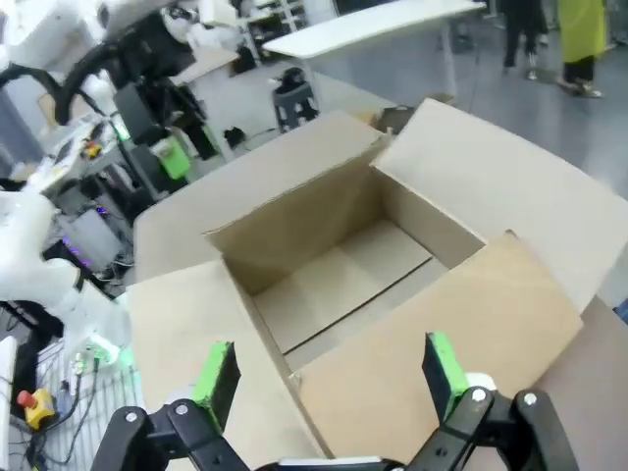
closer one? pixel 364,290 / pixel 105,281
pixel 364,290
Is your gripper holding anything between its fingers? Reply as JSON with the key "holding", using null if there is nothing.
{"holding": null}
Let me know the depth of pixel 527,107.
205.1 centimeters
What distance is the box at 329,354 from the camera at?
27.2 centimeters
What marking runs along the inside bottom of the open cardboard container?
A dark straight seam
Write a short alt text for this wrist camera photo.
A robot gripper with green-lined fingers hovers over an open, empty cardboard box in a workspace.
Is pixel 386,284 or is pixel 514,60 the farther one from the camera?
pixel 514,60
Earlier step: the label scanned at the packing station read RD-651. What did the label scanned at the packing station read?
The label you scanned at the packing station read RD-651.
